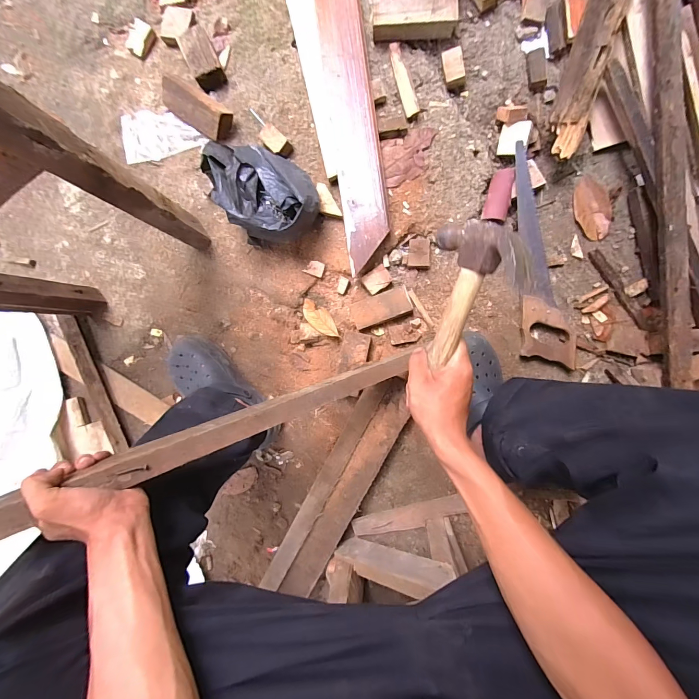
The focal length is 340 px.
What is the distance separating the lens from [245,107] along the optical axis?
2.318ft

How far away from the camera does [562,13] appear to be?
62.0cm

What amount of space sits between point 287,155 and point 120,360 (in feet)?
1.86

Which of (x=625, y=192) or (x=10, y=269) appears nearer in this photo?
(x=625, y=192)

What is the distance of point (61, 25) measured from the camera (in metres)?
0.74

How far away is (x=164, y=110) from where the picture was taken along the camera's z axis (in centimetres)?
71.6

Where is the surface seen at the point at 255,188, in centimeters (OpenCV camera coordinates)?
(-18.3, -31.6, 67.4)

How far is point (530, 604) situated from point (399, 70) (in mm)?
840

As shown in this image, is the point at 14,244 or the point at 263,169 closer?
the point at 263,169

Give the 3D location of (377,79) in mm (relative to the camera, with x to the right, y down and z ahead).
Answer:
(54, -518, 662)

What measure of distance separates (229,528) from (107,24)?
3.699 ft

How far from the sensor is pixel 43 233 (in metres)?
0.76

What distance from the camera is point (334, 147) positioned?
26.39 inches

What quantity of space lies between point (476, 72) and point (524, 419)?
662 mm

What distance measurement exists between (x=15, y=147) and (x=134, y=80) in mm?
534

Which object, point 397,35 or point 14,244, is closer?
point 397,35

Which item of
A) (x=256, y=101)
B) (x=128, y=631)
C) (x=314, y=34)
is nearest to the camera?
(x=128, y=631)

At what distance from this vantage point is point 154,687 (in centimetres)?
26.7

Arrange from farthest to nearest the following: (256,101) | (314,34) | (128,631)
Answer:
(256,101) → (314,34) → (128,631)

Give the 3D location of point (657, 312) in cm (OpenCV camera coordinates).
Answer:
(56.7, -6.9, 63.5)

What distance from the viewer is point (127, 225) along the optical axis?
2.450 feet

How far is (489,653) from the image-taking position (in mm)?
321

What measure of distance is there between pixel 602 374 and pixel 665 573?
0.46 meters
